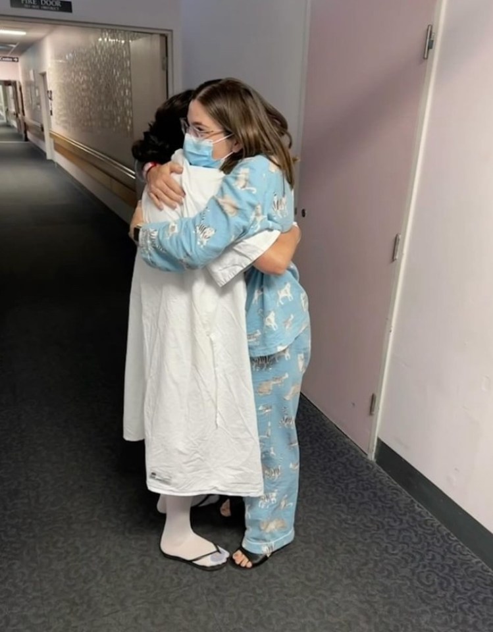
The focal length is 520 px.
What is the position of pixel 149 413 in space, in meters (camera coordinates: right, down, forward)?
(-0.28, 0.29, 1.54)

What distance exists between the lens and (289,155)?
1.37 metres

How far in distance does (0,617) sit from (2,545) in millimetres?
297

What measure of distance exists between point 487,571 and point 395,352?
2.69 ft

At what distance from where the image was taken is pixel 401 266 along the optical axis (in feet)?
6.57

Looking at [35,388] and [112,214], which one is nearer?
[35,388]

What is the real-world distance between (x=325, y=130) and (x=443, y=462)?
4.78 feet

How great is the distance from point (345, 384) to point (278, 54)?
1657 mm

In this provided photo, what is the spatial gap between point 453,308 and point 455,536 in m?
0.85

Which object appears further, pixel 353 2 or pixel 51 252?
pixel 51 252

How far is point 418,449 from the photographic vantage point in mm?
2045

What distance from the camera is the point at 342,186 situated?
7.41ft

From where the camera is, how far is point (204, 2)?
347 cm

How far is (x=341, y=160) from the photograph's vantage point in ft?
7.34

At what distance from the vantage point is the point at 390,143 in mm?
1964

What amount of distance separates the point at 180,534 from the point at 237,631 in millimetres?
362

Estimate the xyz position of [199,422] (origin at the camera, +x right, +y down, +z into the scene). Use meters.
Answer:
(-0.14, 0.31, 1.51)

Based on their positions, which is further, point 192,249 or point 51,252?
point 51,252

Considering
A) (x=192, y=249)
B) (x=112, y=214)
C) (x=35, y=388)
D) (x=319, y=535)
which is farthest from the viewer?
(x=112, y=214)

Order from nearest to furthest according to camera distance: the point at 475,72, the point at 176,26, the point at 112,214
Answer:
the point at 475,72
the point at 176,26
the point at 112,214

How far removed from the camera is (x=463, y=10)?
162cm

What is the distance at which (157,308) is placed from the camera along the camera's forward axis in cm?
147

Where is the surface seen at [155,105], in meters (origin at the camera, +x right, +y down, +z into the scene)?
(-0.78, -1.82, 4.53)
